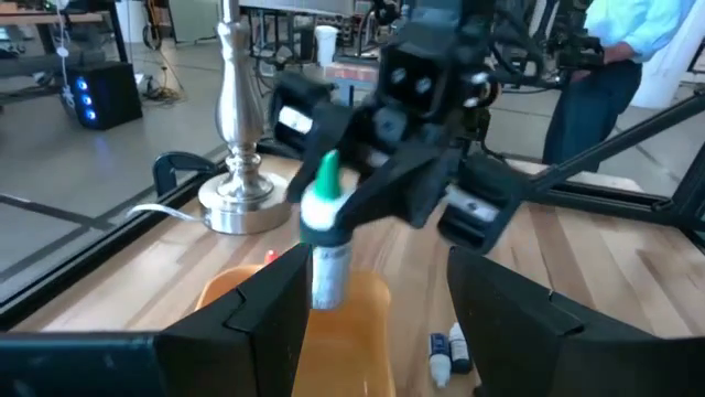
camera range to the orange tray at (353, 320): 1 ft.
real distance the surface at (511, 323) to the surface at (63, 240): 8 ft.
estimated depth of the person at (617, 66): 5 ft.
